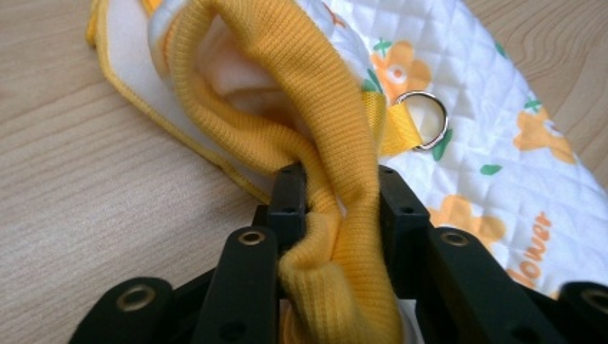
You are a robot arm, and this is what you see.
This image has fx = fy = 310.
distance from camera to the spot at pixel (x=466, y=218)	11.6 centimetres
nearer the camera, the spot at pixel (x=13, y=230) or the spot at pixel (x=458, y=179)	the spot at pixel (x=13, y=230)
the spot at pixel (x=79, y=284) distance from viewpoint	9.2 centimetres
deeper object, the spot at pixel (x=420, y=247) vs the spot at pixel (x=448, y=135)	the spot at pixel (x=448, y=135)
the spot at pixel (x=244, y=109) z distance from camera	9.4 centimetres
